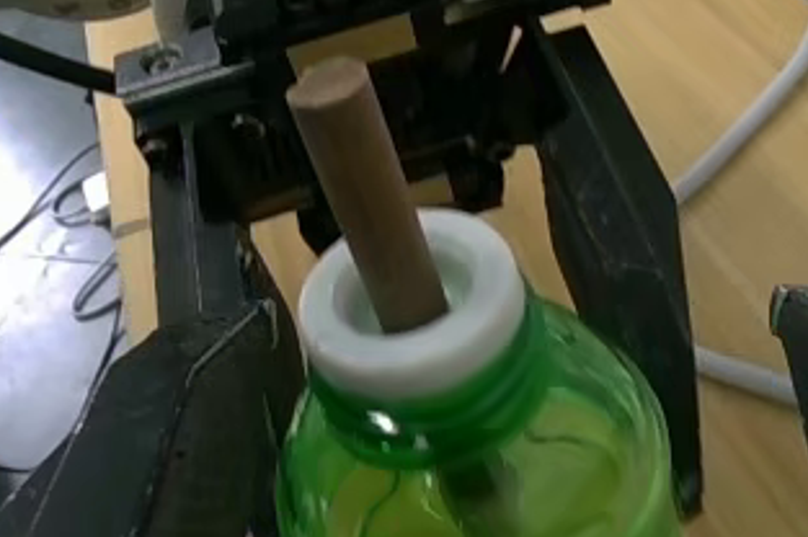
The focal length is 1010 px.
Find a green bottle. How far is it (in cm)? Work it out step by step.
Position in the image: (473, 494)
Endpoints: (280, 475), (667, 475)
Apparent span = 667 - 280 = 387 px
Physical span: about 4.2 cm
Depth = focal length * physical span / apparent span = 1010 * 4.2 / 387 = 11.0 cm
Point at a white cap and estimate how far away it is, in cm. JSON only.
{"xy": [427, 362], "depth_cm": 9.5}
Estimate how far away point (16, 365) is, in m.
1.335
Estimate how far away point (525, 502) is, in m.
0.102
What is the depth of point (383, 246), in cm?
9.2
